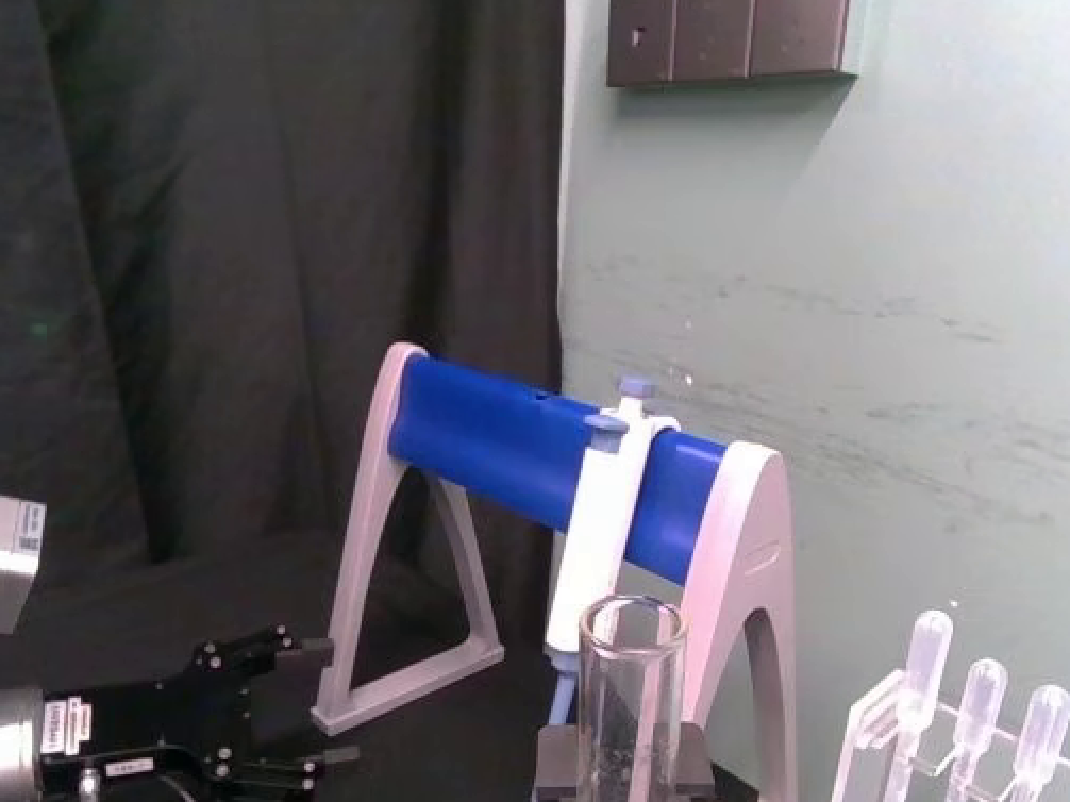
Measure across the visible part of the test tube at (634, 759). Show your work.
Physical span ≈ 1.6 cm
Opposite edges: (579, 759), (675, 759)
Span in the image = 675 − 579 = 96 px
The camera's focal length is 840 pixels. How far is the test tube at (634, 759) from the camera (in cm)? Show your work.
Distance from the camera = focal length × physical span ÷ span in the image = 840 × 1.6 ÷ 96 = 14.0 cm
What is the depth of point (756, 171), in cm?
79.5
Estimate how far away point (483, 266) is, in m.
0.966
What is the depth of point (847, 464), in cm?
79.8
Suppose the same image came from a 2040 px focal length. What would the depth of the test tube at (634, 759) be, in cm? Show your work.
Distance from the camera = focal length × physical span ÷ span in the image = 2040 × 1.6 ÷ 96 = 34.0 cm
